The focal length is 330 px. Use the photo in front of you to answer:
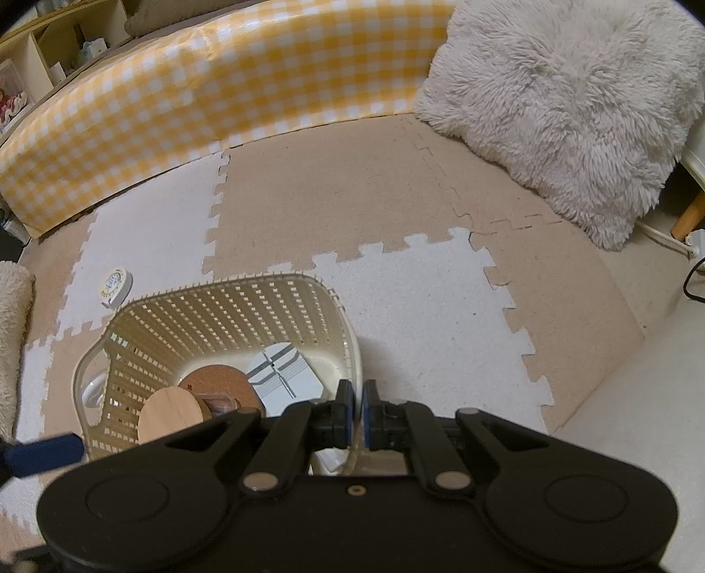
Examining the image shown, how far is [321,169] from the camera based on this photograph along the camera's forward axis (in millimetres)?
402

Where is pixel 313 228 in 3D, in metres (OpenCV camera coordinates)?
(-0.051, -0.085, 0.348)

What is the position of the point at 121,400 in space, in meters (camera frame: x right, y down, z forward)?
(-0.185, 0.074, 0.198)

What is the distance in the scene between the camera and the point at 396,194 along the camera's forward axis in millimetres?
362

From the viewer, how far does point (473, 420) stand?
8.1cm

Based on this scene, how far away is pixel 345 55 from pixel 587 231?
15.50 inches

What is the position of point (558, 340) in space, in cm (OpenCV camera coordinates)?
(17.8, 3.0, 25.4)

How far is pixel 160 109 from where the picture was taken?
35.3 cm

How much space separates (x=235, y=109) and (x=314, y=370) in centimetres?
40.7

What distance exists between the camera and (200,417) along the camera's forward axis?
205mm

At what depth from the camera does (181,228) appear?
37.8 centimetres

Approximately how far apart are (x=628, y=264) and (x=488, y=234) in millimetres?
185

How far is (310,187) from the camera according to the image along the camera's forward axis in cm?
38.5

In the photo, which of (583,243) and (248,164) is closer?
(583,243)

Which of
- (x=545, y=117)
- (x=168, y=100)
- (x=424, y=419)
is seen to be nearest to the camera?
(x=424, y=419)

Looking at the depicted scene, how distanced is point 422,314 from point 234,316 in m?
0.16

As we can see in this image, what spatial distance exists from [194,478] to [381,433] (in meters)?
0.06

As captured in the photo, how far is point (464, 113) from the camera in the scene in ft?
1.15

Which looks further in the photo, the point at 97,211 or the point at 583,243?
the point at 97,211

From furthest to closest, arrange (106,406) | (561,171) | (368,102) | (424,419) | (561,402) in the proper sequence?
1. (368,102)
2. (561,171)
3. (561,402)
4. (106,406)
5. (424,419)

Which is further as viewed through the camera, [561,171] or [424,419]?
[561,171]

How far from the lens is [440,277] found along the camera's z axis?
0.30 m

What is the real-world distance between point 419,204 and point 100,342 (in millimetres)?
338
